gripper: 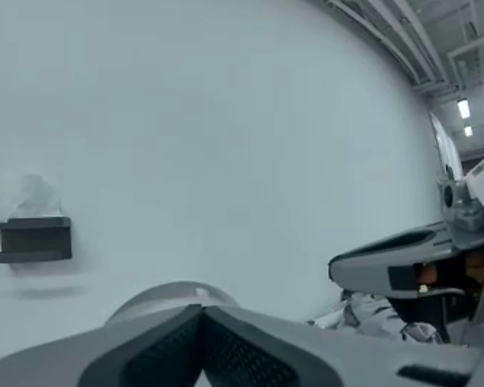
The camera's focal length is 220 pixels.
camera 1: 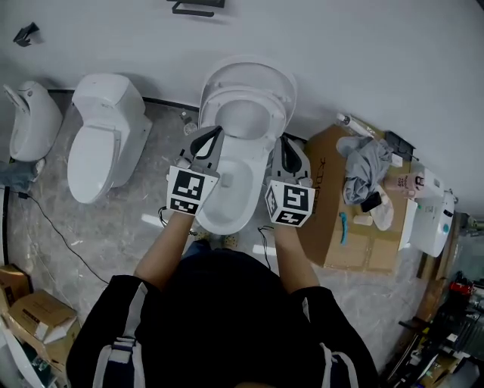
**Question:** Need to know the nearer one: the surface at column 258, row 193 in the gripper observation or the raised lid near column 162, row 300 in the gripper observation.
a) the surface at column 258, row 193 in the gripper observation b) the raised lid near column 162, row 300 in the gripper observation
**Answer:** b) the raised lid near column 162, row 300 in the gripper observation

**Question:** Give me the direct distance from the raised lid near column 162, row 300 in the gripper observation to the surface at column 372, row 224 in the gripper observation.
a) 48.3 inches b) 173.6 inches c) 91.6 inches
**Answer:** a) 48.3 inches

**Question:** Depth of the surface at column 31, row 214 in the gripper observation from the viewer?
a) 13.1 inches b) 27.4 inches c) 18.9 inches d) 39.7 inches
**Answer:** a) 13.1 inches

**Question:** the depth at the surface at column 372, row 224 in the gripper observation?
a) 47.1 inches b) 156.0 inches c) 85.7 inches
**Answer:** a) 47.1 inches

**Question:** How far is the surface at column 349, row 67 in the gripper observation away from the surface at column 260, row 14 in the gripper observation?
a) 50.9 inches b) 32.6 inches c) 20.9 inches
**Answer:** b) 32.6 inches

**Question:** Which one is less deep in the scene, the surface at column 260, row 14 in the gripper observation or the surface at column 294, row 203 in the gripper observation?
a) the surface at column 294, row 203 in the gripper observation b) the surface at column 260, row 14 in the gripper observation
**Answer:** a) the surface at column 294, row 203 in the gripper observation

